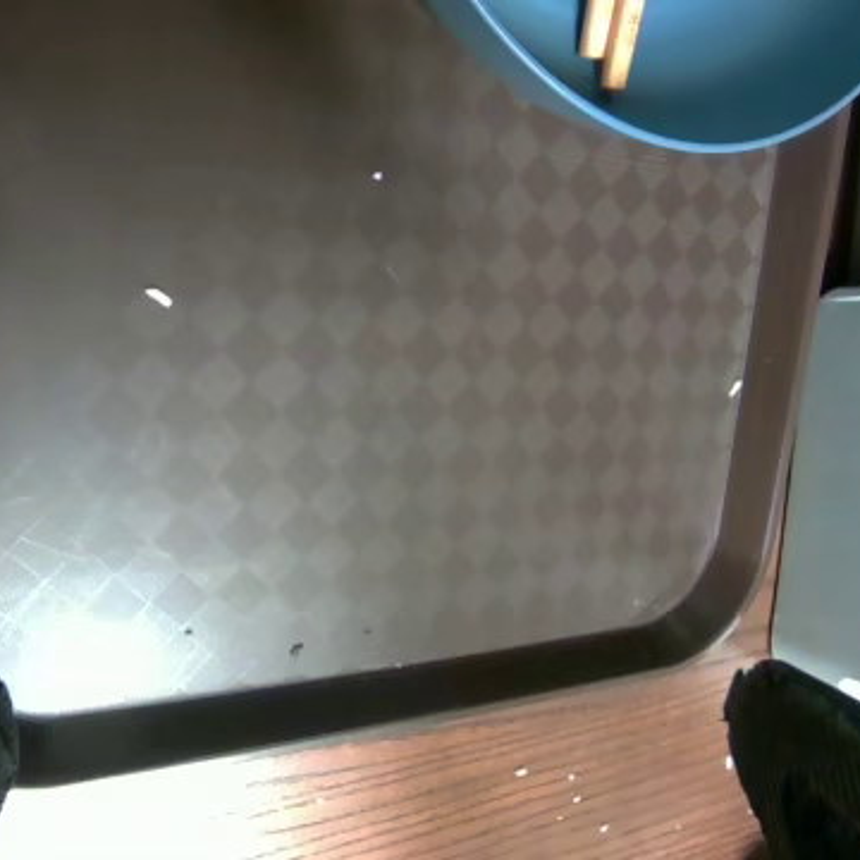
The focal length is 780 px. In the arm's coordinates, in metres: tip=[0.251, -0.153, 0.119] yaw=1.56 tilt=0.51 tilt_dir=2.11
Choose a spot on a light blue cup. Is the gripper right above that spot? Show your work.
Light blue cup: pixel (751, 68)
Going straight down, the gripper lands at: (160, 470)
Error right in the image ≈ 0.173 m
Error up in the image ≈ 0.114 m
Image right, in the arm's axes = (cos(yaw), sin(yaw)) = (cos(1.56), sin(1.56)) = (0.011, 1.000)
Image up, in the arm's axes = (-sin(yaw), cos(yaw)) = (-1.000, 0.011)
Move = error right · image right + error up · image up = 0.173 · (0.011, 1.000) + 0.114 · (-1.000, 0.011) = (-0.112, 0.174) m
New position = tip + move = (0.251, -0.153) + (-0.112, 0.174) = (0.139, 0.021) m
Distance to move = √((-0.112)² + 0.174²) = 0.207 m
Lined up (within 0.02 m)? 0.207 ≥ 0.02, so no
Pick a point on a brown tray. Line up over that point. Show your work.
Brown tray: pixel (130, 146)
Going straight down, the gripper lands at: (160, 470)
Error right in the image ≈ -0.004 m
Error up in the image ≈ 0.081 m
Image right, in the arm's axes = (cos(yaw), sin(yaw)) = (cos(1.56), sin(1.56)) = (0.011, 1.000)
Image up, in the arm's axes = (-sin(yaw), cos(yaw)) = (-1.000, 0.011)
Move = error right · image right + error up · image up = -0.004 · (0.011, 1.000) + 0.081 · (-1.000, 0.011) = (-0.081, -0.003) m
New position = tip + move = (0.251, -0.153) + (-0.081, -0.003) = (0.170, -0.156) m
Distance to move = √((-0.081)² + (-0.003)²) = 0.081 m
Lined up before the move (within 0.02 m)? 0.081 ≥ 0.02, so no
